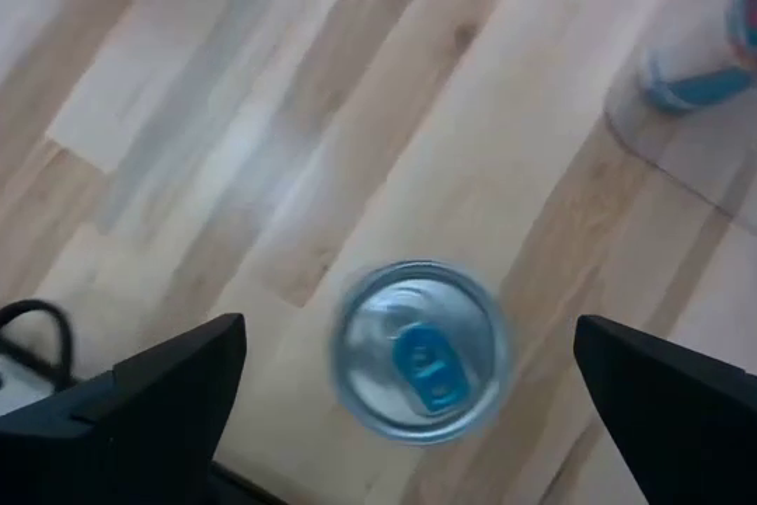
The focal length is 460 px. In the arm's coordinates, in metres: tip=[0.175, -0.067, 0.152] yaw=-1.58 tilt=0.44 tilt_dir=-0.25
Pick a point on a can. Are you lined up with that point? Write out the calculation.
Can: at (422, 359)
Spot straight below the gripper: (398, 330)
Error right in the picture ≈ 0.007 m
Error up in the picture ≈ -0.008 m
Picture right, in the arm's axes = (cos(yaw), sin(yaw)) = (cos(-1.58), sin(-1.58)) = (-0.009, -1.000)
Picture up, in the arm's axes = (-sin(yaw), cos(yaw)) = (1.000, -0.009)
Move = error right × picture right + error up × picture up = 0.007 × (-0.009, -1.000) + (-0.008) × (1.000, -0.009) = (-0.008, -0.007) m
New position = tip + move = (0.175, -0.067) + (-0.008, -0.007) = (0.167, -0.074) m
Distance to move = √((-0.008)² + (-0.007)²) = 0.011 m
Lined up (within 0.02 m)? 0.011 < 0.02, so yes
